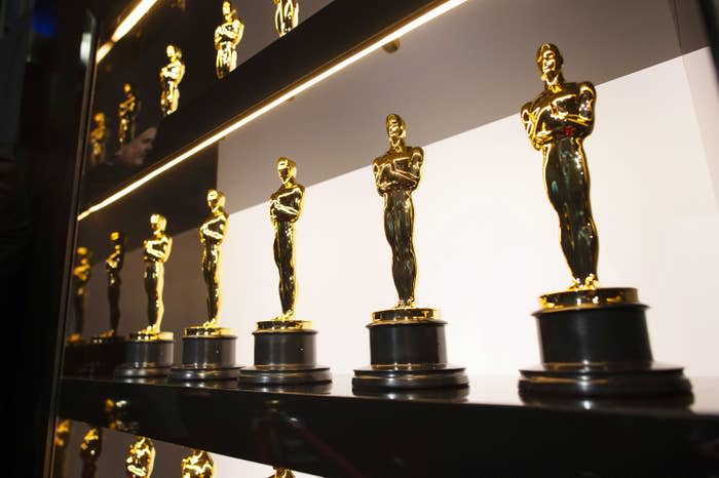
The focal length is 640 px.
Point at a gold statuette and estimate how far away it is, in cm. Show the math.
Position in the image: (568, 178)
Endpoints: (547, 43), (589, 306)
Apparent size = sqrt((589 - 547)^2 + (306 - 43)^2) = 266 px
True size: about 26.2 cm
Depth = focal length * true size / apparent size = 640 * 26.2 / 266 = 63.0 cm
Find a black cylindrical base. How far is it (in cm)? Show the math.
Position in the image: (599, 355)
Endpoints: (539, 347), (681, 367)
Apparent size = sqrt((681 - 539)^2 + (367 - 347)^2) = 143 px
True size: about 12.5 cm
Depth = focal length * true size / apparent size = 640 * 12.5 / 143 = 55.9 cm
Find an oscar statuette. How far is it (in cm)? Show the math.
Position in the image: (587, 308)
Endpoints: (546, 43), (605, 394)
Apparent size = sqrt((605 - 546)^2 + (394 - 43)^2) = 356 px
True size: about 32.2 cm
Depth = focal length * true size / apparent size = 640 * 32.2 / 356 = 57.9 cm
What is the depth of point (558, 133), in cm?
63.6
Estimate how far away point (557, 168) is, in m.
0.637
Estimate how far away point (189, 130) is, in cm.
94.5
